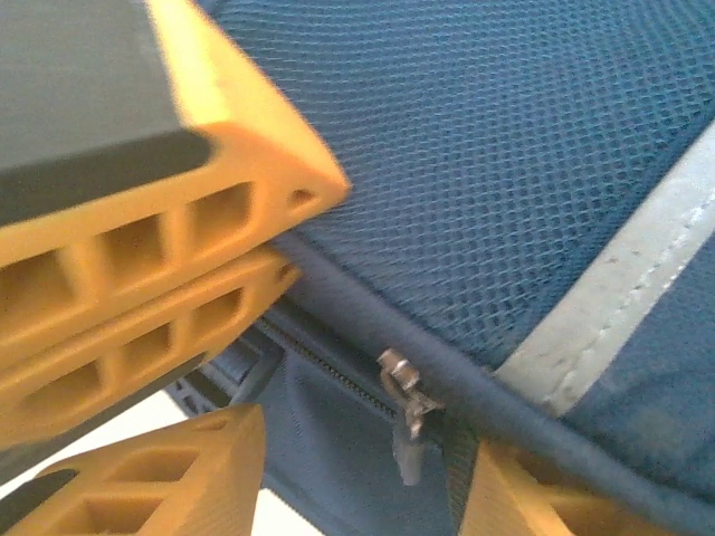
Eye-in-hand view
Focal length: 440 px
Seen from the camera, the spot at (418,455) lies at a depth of 3.3in.
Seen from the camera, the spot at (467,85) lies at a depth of 3.5in.
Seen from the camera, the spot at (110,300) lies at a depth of 2.1in.
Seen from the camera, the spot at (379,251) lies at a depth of 2.9in.
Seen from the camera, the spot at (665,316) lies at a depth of 2.7in.
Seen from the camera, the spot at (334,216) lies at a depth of 3.1in.
